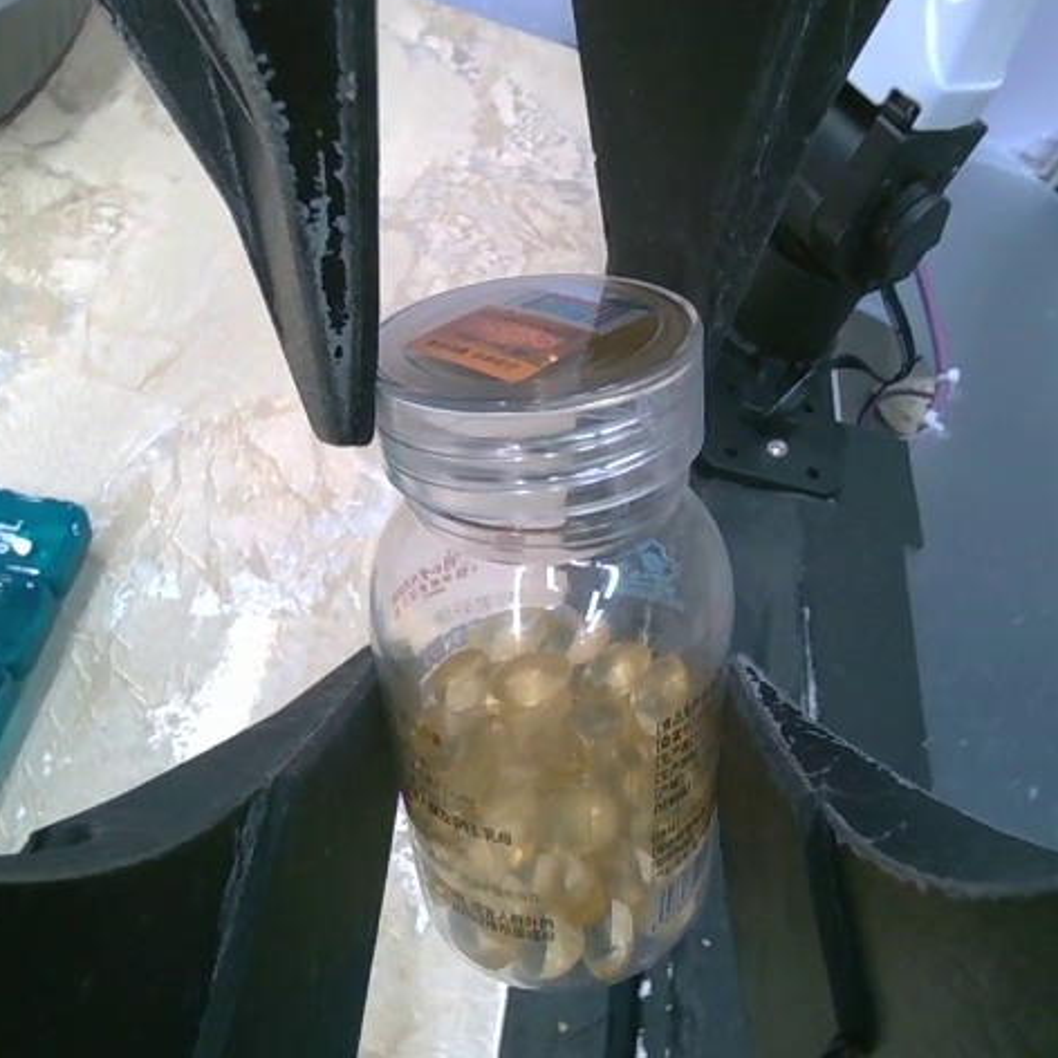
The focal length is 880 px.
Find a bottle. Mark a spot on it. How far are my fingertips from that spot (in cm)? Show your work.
Where the fingertips would meet: at (559, 671), depth ~ 14.8 cm
Bottle: at (552, 577), depth ~ 10.4 cm
Ahead = object depth - fingertip depth = 10.4 - 14.8 = -4.4 cm
Right of the fingertips ~ 0.2 cm
Down from the fingertips ~ -1.8 cm
Distance = sqrt(ahead**2 + right**2 + down**2) = sqrt((-4.4)**2 + 0.2**2 + (-1.8)**2) = 4.8 cm
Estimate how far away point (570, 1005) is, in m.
0.265
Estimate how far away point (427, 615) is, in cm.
10.9
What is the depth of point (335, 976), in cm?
10.4
